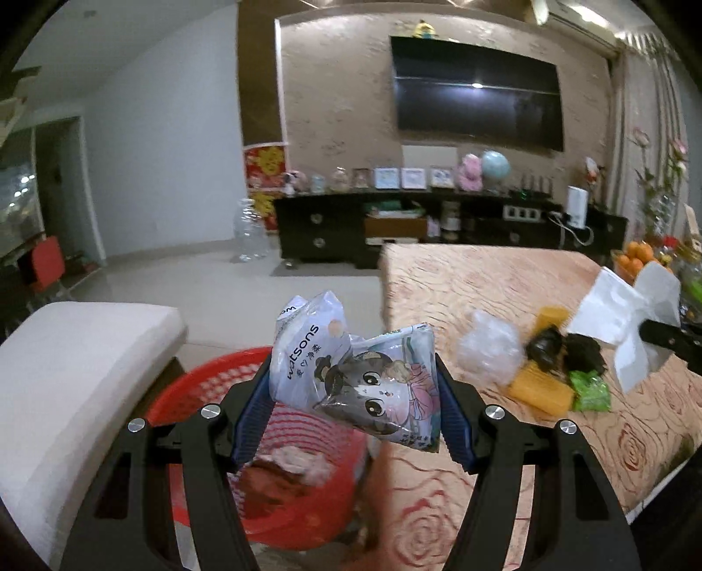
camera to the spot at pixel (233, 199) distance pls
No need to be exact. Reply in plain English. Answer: The photo places the spot at pixel (233, 199) at a depth of 6 ft.
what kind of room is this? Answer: It looks like a living room, with a patterned cloth-covered table in the foreground.
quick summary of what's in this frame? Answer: A gripper holds a crinkly printed plastic package above a red basket, next to a table with a rose-patterned cloth and assorted items on it.
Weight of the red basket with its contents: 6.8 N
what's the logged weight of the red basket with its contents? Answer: 6.8 N
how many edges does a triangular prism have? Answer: A triangular prism has nine edges.
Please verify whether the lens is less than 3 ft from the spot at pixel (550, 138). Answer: no
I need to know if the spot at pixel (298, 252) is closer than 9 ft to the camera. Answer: yes
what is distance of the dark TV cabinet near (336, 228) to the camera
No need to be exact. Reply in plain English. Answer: By my estimate, the dark TV cabinet near (336, 228) is 5 ft from the camera.
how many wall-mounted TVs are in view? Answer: Just one
